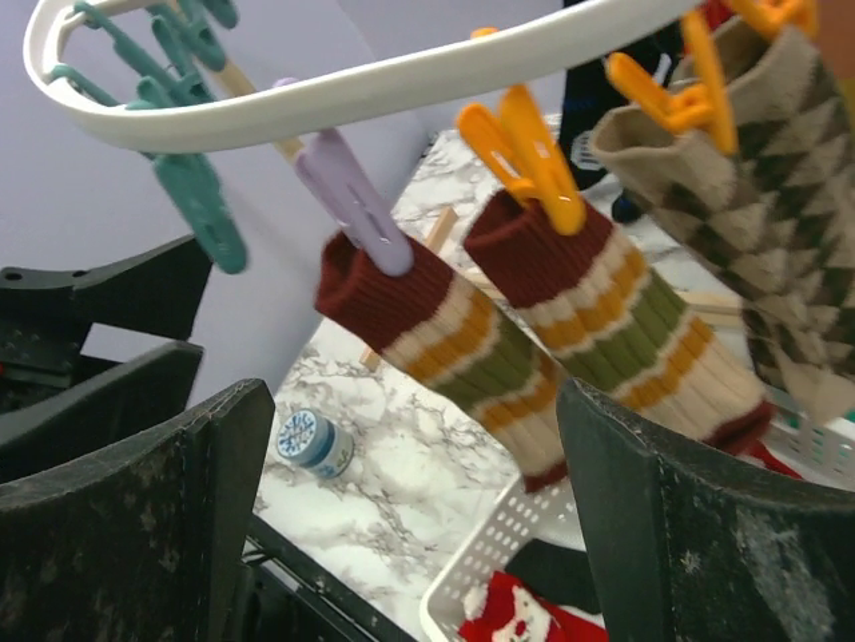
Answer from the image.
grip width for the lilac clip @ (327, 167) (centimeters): 1.8
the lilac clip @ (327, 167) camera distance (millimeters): 183
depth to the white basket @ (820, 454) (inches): 14.3
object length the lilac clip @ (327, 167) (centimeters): 6.2
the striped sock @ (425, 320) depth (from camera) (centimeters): 22.8
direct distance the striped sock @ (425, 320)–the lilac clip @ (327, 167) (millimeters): 77
